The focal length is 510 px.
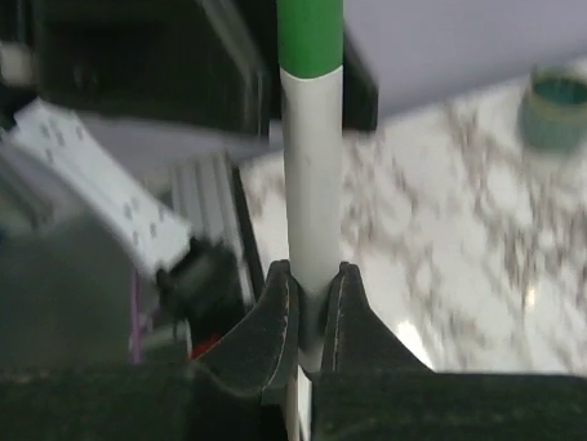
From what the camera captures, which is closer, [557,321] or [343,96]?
[343,96]

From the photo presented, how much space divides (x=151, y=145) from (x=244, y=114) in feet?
2.42

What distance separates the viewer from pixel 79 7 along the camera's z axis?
135 mm

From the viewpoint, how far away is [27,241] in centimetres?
80.0

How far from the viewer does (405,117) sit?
31.61 inches

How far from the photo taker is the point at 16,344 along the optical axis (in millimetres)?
691

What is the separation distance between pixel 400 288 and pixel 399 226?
95 millimetres

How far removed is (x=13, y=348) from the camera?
688 millimetres

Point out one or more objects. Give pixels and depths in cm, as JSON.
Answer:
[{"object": "pen", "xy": [310, 169], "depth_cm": 10.8}]

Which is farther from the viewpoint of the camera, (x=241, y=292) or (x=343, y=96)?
(x=241, y=292)

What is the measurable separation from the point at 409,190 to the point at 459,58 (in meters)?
0.25

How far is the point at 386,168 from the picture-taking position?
0.75 metres

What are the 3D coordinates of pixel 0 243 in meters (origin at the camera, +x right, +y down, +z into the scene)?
(-0.443, 0.034, 0.811)

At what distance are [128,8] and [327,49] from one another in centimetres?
5.9

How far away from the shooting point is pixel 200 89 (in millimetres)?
108

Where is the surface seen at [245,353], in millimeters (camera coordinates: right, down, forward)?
(-8, 22, 85)

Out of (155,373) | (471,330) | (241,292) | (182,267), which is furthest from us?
(241,292)

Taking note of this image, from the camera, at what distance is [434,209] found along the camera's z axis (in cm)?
68.5
